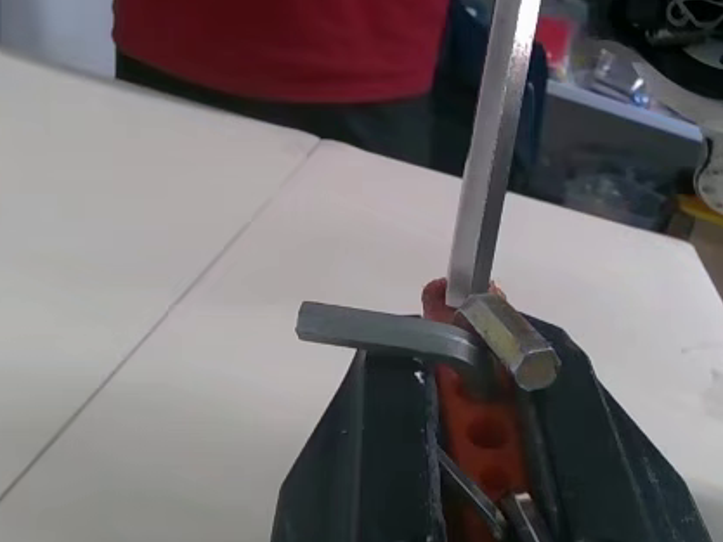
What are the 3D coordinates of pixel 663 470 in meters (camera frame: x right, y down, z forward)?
(0.029, 0.020, 0.065)

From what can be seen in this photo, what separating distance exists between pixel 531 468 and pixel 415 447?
0.039 ft

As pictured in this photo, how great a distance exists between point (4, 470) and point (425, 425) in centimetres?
25.6

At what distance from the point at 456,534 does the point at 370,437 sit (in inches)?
0.53

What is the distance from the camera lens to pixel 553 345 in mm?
77

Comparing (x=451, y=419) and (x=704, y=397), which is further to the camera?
(x=704, y=397)

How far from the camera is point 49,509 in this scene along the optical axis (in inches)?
10.11

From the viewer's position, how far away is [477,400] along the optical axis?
0.08m

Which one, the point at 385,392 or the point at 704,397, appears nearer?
the point at 385,392

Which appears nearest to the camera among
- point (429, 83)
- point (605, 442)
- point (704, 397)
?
point (605, 442)

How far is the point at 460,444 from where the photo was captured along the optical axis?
0.07 metres

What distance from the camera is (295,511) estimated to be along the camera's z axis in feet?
0.21

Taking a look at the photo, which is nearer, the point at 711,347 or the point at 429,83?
the point at 711,347

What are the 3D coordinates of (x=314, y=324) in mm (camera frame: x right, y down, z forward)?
(-5, 6, 77)

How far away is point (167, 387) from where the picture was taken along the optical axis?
0.33 meters

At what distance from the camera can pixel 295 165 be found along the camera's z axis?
63.3 cm

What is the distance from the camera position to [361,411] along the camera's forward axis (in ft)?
0.23

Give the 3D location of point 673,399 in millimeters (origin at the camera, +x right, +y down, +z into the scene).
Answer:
(196, 81, 417)

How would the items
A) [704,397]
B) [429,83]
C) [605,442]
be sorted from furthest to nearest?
[429,83], [704,397], [605,442]

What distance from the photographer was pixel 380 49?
745 mm

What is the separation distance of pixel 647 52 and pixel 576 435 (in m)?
0.12

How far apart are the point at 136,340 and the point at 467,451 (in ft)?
1.01

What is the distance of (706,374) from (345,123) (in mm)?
481
